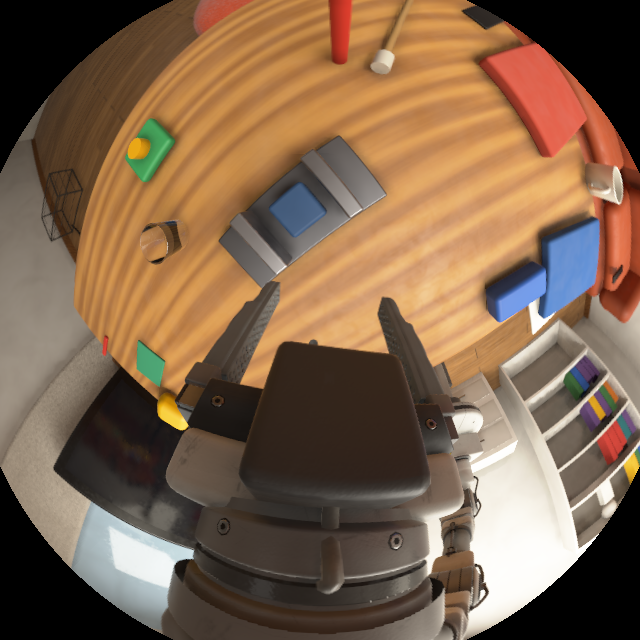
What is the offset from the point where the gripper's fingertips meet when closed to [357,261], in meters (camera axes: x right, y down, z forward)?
(0.045, -0.066, 0.124)

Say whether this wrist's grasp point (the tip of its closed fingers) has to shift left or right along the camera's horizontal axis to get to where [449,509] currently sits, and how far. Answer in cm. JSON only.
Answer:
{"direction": "right", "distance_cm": 2.6}

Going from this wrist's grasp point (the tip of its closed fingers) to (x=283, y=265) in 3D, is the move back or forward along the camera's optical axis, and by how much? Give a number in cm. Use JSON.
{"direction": "forward", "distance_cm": 7.5}

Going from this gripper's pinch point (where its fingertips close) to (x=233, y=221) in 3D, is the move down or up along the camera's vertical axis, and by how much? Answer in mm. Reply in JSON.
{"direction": "up", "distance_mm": 98}

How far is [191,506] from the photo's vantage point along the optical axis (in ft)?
2.75

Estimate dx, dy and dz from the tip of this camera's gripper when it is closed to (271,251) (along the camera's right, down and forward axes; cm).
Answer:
(-6.5, -6.2, 6.6)

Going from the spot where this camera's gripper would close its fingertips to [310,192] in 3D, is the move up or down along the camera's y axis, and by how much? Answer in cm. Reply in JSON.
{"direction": "up", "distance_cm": 12.2}

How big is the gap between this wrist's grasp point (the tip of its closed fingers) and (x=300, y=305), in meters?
0.17

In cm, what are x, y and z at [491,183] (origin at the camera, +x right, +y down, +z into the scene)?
(26.1, -20.8, 19.9)

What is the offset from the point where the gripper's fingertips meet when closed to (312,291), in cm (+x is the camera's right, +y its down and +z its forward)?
(-2.0, -2.6, 15.4)

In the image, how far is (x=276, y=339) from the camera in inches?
14.76

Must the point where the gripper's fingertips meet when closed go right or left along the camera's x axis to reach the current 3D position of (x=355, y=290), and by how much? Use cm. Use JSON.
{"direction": "right", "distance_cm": 4.6}

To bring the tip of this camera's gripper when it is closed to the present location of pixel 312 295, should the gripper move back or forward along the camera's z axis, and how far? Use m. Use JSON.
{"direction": "forward", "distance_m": 0.157}

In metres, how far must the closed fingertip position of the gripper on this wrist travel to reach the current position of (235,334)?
0.09

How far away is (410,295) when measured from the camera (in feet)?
1.02

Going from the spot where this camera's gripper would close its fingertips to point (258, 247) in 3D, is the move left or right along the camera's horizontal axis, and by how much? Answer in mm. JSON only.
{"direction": "left", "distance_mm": 80}

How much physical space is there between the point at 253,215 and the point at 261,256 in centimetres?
6.0

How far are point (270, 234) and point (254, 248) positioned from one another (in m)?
0.04

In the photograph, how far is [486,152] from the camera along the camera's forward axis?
174 mm

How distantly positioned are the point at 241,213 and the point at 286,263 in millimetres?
82
